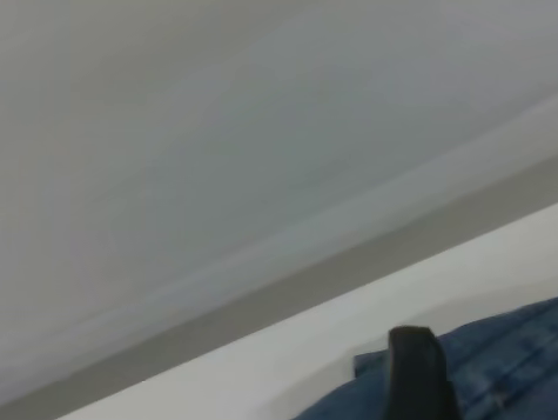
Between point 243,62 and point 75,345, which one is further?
point 75,345

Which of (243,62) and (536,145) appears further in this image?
(536,145)

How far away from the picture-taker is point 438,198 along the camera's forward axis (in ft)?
1.79

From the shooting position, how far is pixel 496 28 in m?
0.42

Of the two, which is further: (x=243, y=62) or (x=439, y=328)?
(x=439, y=328)

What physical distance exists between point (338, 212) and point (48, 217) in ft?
0.65

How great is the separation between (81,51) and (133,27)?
0.03 m

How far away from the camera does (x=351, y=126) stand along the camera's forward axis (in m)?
0.44

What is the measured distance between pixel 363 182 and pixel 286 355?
14.2cm

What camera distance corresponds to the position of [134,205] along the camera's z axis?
1.421ft

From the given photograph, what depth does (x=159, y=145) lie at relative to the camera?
1.302ft

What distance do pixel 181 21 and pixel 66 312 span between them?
248 mm

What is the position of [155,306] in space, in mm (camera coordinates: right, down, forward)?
(-91, 71, 532)

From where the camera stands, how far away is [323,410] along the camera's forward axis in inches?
19.70

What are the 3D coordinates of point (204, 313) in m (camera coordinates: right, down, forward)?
(-0.058, 0.081, 0.562)

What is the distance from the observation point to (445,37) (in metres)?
0.41

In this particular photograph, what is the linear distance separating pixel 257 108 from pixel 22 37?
0.425 ft

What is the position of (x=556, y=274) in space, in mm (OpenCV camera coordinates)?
(197, 46, 508)

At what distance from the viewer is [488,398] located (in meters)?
0.47

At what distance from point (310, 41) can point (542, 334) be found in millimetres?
261

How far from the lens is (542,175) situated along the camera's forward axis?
0.55 m
